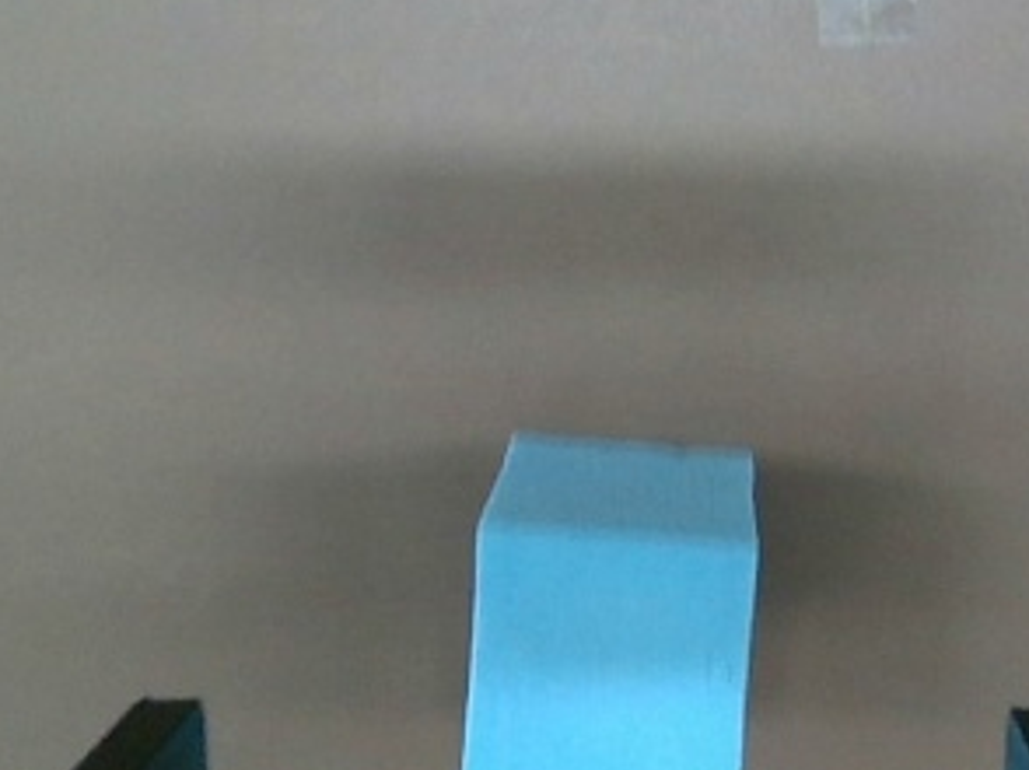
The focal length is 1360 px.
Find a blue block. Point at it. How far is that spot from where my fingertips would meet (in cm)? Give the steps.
Where the fingertips would meet: at (611, 734), depth ≈ 16.4 cm
Blue block: at (610, 631), depth ≈ 27.4 cm
Forward = object depth - fingertip depth = 27.4 - 16.4 = 11.0 cm
Right of the fingertips ≈ -0.7 cm
Down from the fingertips ≈ 2.1 cm
Distance = sqrt(forward^2 + right^2 + down^2) = sqrt(11.0^2 + (-0.7)^2 + 2.1^2) = 11.2 cm
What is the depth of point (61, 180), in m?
0.315
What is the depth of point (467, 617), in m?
0.336
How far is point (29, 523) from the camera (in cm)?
33.0
